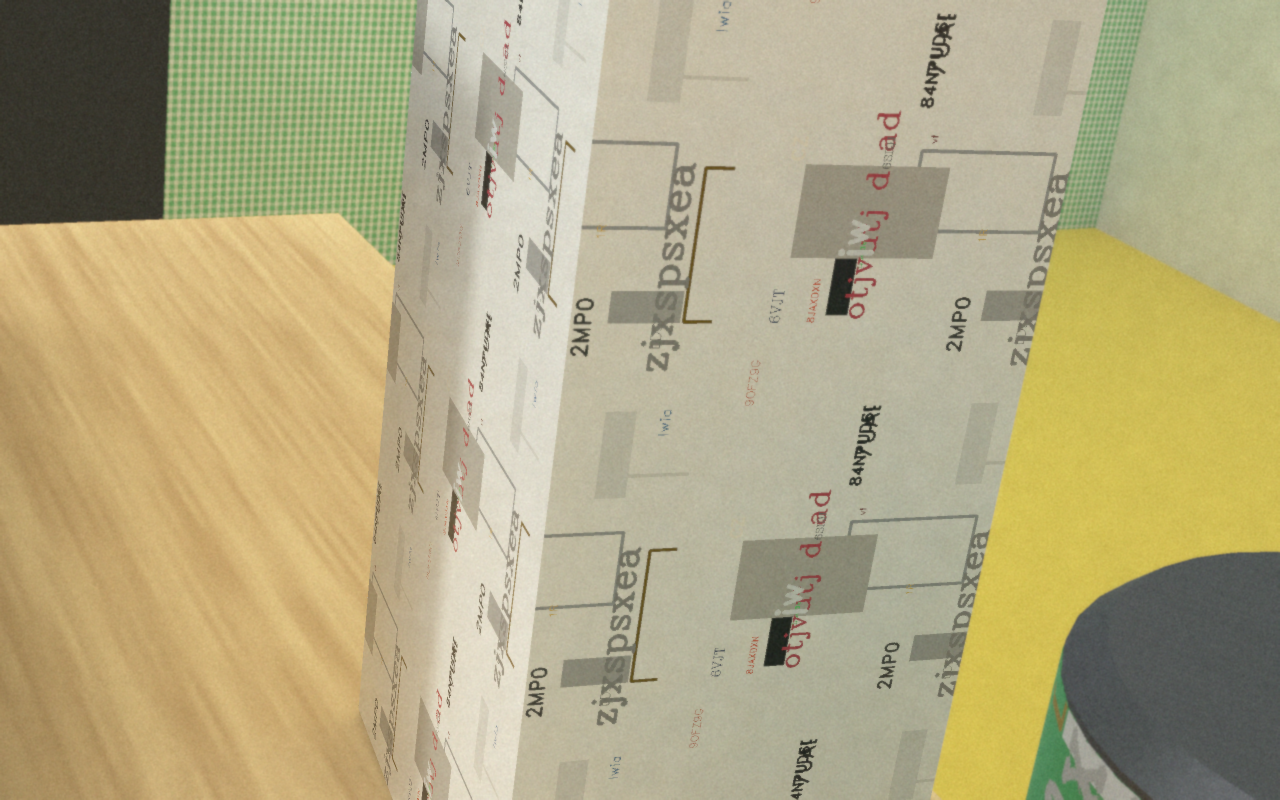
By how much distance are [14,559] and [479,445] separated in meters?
0.16

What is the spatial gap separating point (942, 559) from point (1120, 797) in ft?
0.32

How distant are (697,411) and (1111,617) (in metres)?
0.07

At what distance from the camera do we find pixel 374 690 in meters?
0.36

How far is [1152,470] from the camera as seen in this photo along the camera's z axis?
266.6 centimetres

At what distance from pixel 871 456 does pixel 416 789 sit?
10.8 cm

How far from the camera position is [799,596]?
0.28 meters

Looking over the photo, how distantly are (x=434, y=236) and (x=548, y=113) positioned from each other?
0.202 feet

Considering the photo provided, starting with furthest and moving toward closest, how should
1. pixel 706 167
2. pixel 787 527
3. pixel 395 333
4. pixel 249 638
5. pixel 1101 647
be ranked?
pixel 249 638 → pixel 395 333 → pixel 787 527 → pixel 706 167 → pixel 1101 647

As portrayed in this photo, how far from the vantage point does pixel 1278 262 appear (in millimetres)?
3311

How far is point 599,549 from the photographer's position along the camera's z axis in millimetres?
268

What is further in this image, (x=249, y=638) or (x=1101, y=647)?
(x=249, y=638)

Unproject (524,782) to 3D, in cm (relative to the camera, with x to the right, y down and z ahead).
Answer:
(-1.6, 5.5, 28.0)

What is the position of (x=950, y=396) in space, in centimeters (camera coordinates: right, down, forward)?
(4.4, 0.0, 27.6)

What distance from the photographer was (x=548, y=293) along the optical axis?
0.852 feet

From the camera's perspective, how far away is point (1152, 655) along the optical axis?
0.679 ft

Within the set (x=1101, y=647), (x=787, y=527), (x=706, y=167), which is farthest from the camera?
(x=787, y=527)

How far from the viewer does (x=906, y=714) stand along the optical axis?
299 millimetres

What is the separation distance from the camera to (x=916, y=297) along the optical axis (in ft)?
0.88

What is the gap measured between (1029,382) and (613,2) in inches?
107.82

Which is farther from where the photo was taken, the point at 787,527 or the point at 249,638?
the point at 249,638

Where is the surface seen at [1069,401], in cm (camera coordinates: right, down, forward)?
(62.7, 0.2, 286.1)
